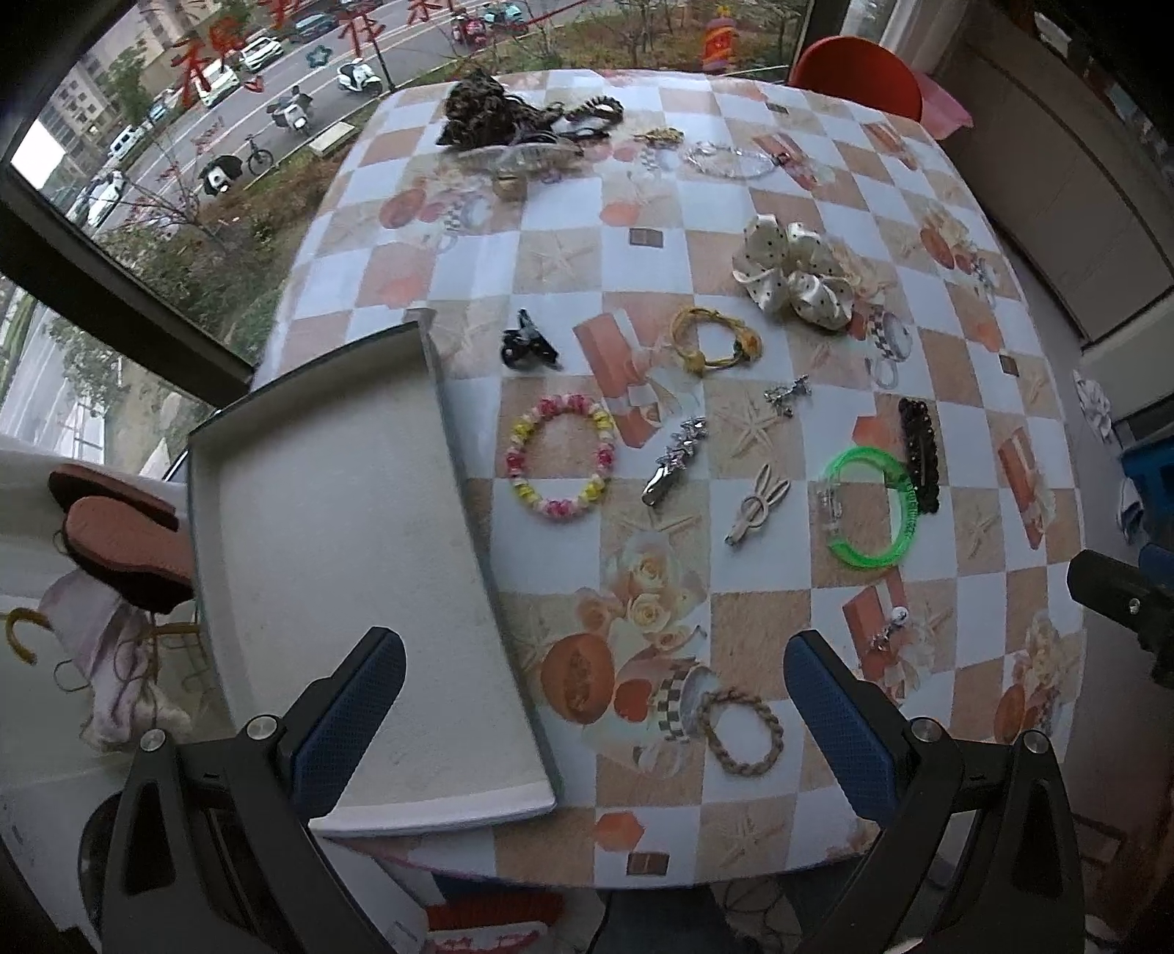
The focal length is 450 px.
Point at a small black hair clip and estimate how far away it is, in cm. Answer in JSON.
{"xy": [523, 343], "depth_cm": 26.4}
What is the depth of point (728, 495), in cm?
25.9
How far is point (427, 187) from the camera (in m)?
0.315
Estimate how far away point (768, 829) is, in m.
0.216
